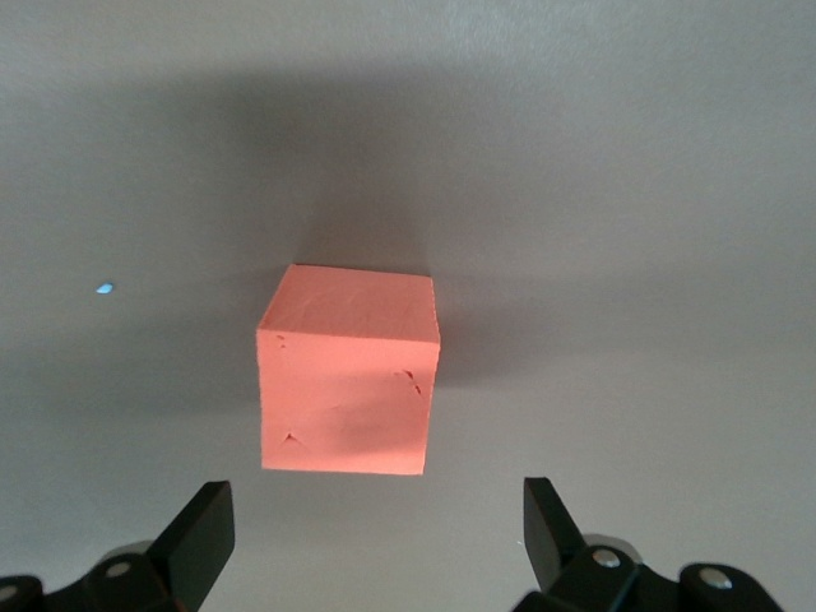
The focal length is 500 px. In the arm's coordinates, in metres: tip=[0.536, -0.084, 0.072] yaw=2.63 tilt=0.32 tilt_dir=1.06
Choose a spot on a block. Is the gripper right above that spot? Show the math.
Block: at (347, 370)
Where the gripper would land: (382, 428)
Error right in the picture: about -0.012 m
Error up in the picture: about 0.026 m
Picture right, in the arm's axes = (cos(yaw), sin(yaw)) = (cos(2.63), sin(2.63)) = (-0.872, 0.490)
Picture up, in the arm's axes = (-sin(yaw), cos(yaw)) = (-0.490, -0.872)
Move = error right * picture right + error up * picture up = -0.012 * (-0.872, 0.490) + 0.026 * (-0.490, -0.872) = (-0.002, -0.029) m
Goal = tip + move = (0.536, -0.084) + (-0.002, -0.029) = (0.534, -0.113) m
Length of the move = sqrt((-0.002)^2 + (-0.029)^2) = 0.029 m
Lined up (within 0.02 m)? 0.029 >= 0.02, so no
